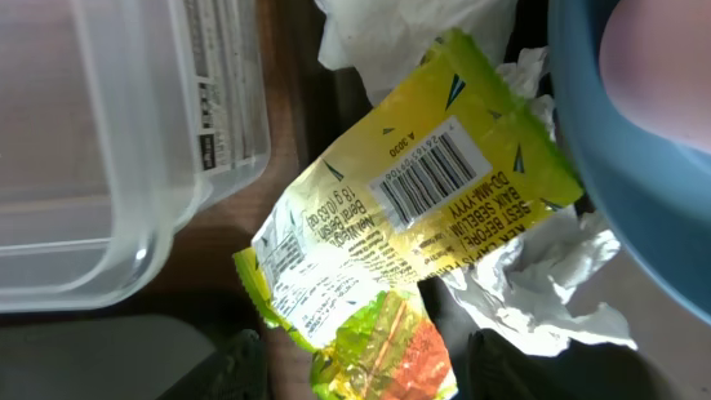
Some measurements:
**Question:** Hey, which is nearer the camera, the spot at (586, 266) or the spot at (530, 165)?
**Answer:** spot at (530, 165)

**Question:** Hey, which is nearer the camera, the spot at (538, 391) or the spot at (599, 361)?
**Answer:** spot at (538, 391)

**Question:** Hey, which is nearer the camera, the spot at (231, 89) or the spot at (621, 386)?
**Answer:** spot at (231, 89)

